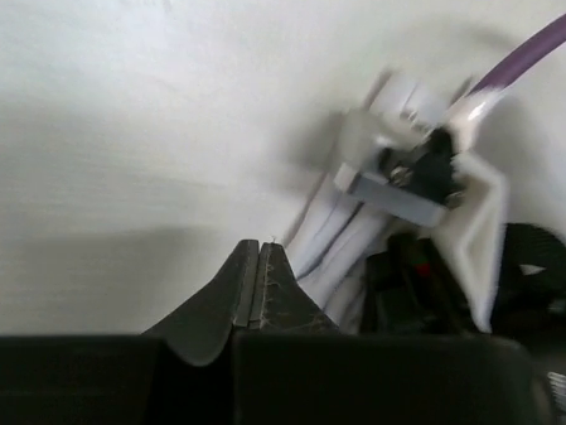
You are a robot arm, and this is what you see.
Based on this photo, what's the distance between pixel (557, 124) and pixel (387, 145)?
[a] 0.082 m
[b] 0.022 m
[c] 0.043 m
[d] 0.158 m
[d]
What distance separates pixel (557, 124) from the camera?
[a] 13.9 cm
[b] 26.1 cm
[b]
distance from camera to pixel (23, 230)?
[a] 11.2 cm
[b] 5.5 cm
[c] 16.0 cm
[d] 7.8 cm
[c]
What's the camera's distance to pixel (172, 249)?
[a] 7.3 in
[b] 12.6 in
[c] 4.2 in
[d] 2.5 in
[a]
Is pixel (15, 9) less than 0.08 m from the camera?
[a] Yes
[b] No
[b]
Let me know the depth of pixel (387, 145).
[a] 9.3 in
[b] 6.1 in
[b]
